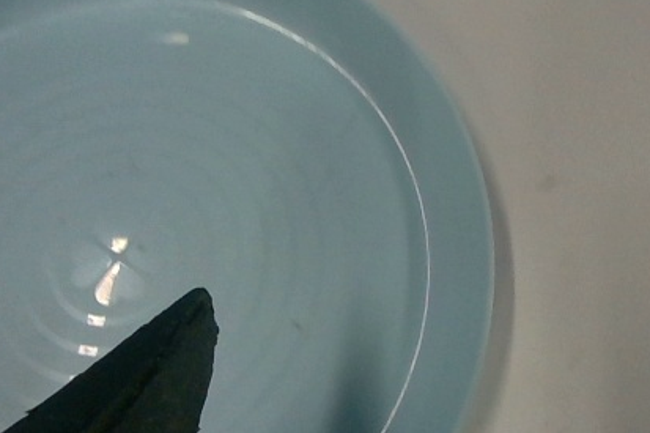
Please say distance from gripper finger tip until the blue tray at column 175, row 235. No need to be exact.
95 mm, roughly.
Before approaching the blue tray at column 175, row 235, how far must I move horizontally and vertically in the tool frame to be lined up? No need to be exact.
It's 73 mm to the left and 26 mm down in the gripper's frame.
